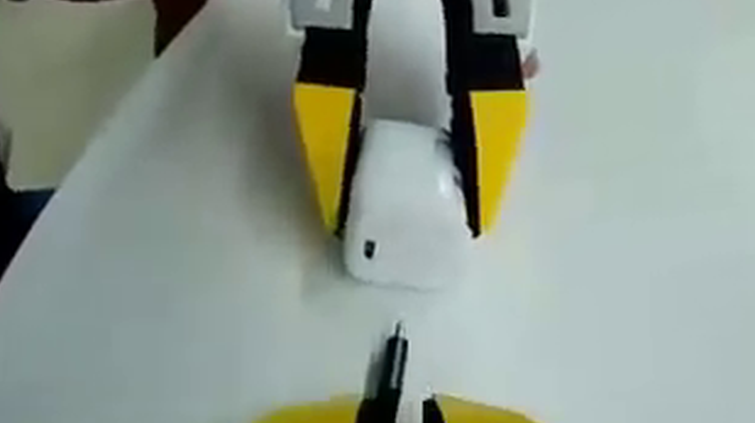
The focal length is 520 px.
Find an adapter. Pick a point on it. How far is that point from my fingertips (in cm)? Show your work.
Where the fingertips would meet: at (439, 386), depth ≈ 12.8 cm
Adapter: at (404, 211), depth ≈ 16.1 cm
Forward = object depth - fingertip depth = 16.1 - 12.8 = 3.3 cm
Right of the fingertips ≈ -0.9 cm
Down from the fingertips ≈ -4.4 cm
Total distance = √(forward² + right² + down²) = √(3.3² + (-0.9)² + (-4.4)²) = 5.6 cm
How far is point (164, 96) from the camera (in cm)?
24.3
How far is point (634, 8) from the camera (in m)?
0.528
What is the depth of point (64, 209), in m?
0.173
